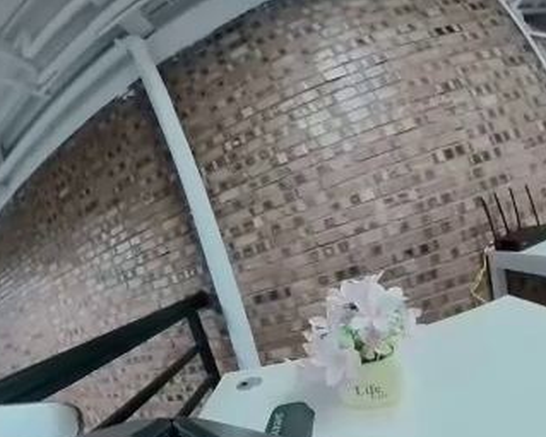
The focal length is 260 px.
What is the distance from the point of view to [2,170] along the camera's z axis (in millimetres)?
1456

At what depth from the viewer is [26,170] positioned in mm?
1589

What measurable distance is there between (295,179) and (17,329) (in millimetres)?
2713

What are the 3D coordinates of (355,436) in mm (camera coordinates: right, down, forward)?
(145, 289, 303)

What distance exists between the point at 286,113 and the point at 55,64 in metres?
1.382

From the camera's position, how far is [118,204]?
1424 millimetres

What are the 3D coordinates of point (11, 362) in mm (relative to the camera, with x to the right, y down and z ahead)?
(-2654, 1394, 1441)

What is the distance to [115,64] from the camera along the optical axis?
150.4 centimetres

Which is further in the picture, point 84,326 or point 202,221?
point 84,326

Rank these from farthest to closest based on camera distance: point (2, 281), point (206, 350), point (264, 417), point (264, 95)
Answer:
point (2, 281) → point (264, 95) → point (206, 350) → point (264, 417)

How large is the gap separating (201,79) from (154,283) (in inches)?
47.38

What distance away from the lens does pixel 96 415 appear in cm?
126.3

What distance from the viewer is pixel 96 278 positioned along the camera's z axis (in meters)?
1.391

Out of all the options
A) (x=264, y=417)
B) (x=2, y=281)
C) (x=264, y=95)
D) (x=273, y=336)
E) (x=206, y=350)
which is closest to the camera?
(x=264, y=417)

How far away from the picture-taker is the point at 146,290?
134.0 cm

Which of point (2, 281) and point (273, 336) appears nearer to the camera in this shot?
point (273, 336)

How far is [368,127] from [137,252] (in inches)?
54.17

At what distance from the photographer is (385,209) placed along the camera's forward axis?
1249 mm

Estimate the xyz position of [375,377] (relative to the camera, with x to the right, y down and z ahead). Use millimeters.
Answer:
(172, 223, 360)

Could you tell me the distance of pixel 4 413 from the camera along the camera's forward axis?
5.3 centimetres

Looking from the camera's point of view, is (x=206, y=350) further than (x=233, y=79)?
No

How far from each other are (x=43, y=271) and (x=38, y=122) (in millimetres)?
1187

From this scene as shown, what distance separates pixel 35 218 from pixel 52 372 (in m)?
1.925
